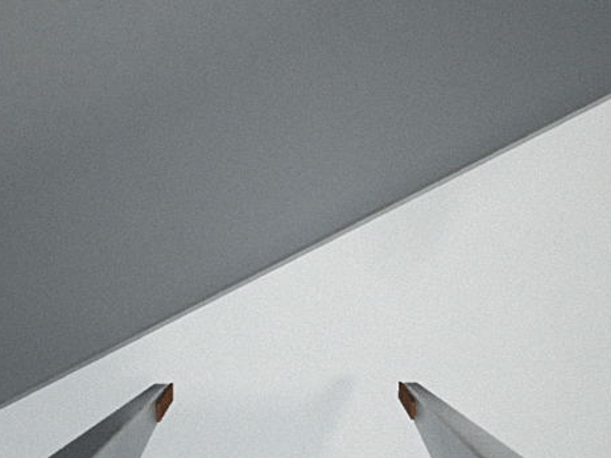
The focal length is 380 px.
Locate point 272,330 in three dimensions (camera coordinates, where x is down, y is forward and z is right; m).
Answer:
(0.047, 0.172, -0.015)

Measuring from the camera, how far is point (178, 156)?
0.963 meters

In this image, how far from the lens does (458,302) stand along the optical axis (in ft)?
0.559

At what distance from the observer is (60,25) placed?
0.951m

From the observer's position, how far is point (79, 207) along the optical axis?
97.2cm

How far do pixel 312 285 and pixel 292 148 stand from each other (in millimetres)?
820

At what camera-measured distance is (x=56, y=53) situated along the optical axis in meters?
0.954

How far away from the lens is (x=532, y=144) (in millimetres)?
167

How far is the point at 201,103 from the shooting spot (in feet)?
3.136

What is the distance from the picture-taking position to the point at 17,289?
984 mm

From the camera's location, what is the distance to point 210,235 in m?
0.971

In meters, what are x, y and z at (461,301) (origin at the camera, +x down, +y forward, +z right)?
(0.033, 0.170, 0.070)

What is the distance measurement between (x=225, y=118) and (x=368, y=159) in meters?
0.374

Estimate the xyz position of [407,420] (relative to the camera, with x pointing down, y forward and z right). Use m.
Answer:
(0.089, 0.173, 0.047)
